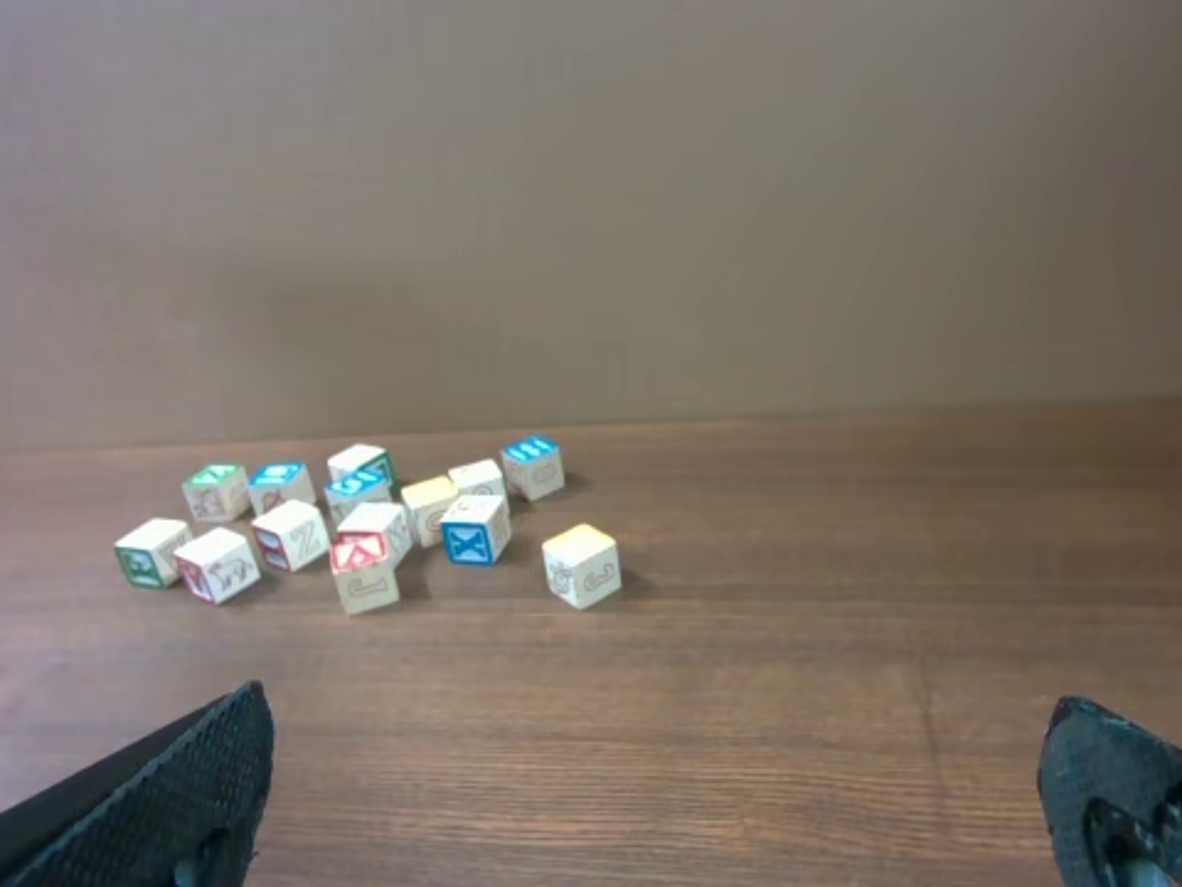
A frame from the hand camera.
Which direction, left or right, would you tug the bird cube located at [217, 567] to get it farther from the middle of the image?
(A) right (B) left

B

If a cloth is pulled across the picture starting from the right edge, which gets covered first: the bird cube located at [217, 567] or the pale cube located at [476, 521]?
(A) the pale cube (B) the bird cube

A

